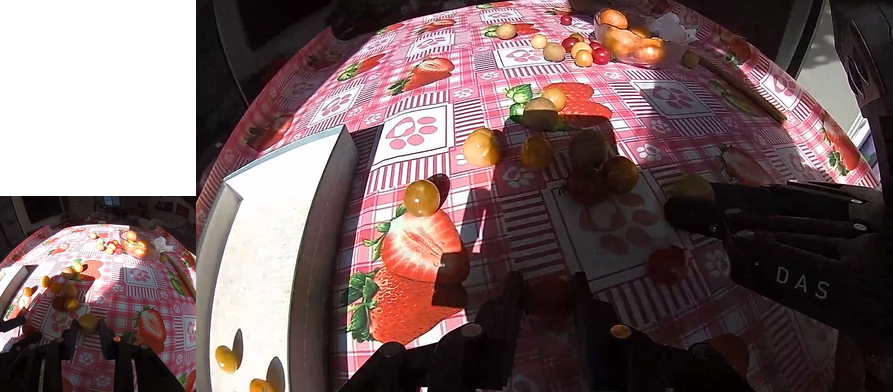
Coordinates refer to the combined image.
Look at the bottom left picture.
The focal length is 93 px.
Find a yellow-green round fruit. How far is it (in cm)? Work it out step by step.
Position in the image: (88, 323)
Edges: (77, 323), (98, 323)
Apparent span = 98 - 77 = 21 px
True span ≈ 2.5 cm
Distance = focal length * true span / apparent span = 93 * 2.5 / 21 = 11.1 cm
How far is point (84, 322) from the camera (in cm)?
11.1
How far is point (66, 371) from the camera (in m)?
0.095
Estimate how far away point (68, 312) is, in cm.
14.6
